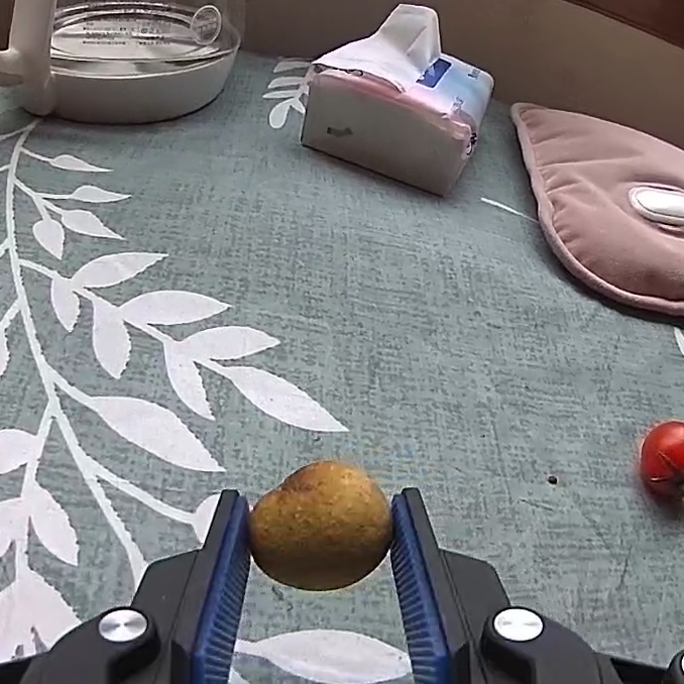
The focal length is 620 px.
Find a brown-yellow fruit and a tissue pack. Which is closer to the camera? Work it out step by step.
Brown-yellow fruit: pixel (323, 528), depth ≈ 11.0 cm
Tissue pack: pixel (395, 109), depth ≈ 31.7 cm
Compare the depths: 11.0 < 31.7
Closer to the camera: brown-yellow fruit
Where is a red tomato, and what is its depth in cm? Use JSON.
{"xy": [670, 450], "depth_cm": 19.6}
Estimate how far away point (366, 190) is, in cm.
31.5
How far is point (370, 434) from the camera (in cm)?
20.2
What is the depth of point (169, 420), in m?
0.188
